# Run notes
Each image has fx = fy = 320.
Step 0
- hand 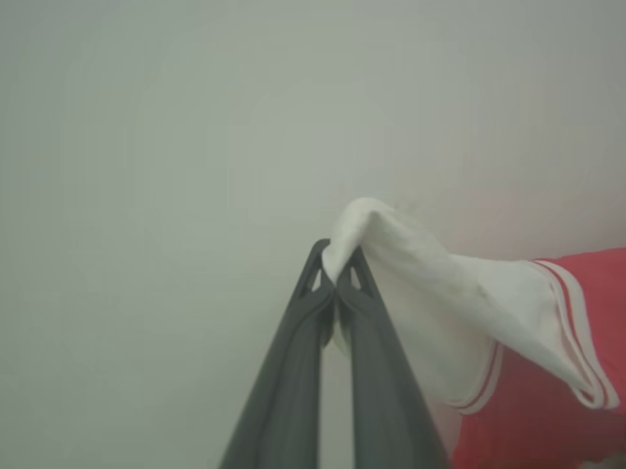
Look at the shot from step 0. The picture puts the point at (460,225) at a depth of 246 mm.
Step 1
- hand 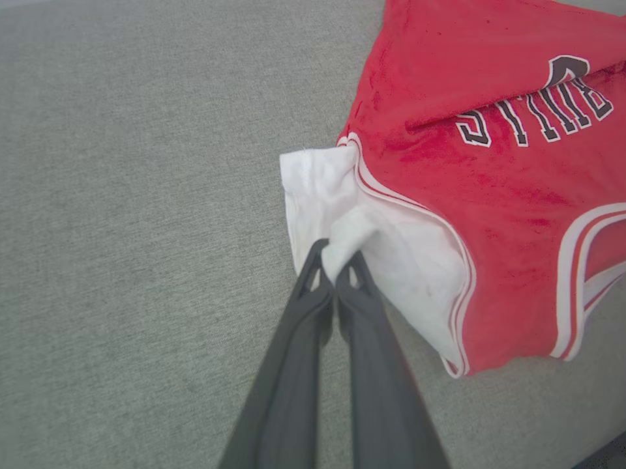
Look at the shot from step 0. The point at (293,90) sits 214 mm from the camera.
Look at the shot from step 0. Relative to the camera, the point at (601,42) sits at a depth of 208 mm.
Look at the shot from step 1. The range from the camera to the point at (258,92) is 238 mm.
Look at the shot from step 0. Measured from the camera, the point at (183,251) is 243 mm away.
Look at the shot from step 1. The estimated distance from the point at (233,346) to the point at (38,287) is 110 mm.
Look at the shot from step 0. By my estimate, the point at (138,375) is 272 mm from the camera.
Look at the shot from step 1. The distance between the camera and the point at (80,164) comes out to 213 mm.
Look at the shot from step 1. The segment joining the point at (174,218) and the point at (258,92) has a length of 112 mm.
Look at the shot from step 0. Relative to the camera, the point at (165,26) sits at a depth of 201 mm.
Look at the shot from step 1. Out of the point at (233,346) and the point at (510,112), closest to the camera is the point at (233,346).
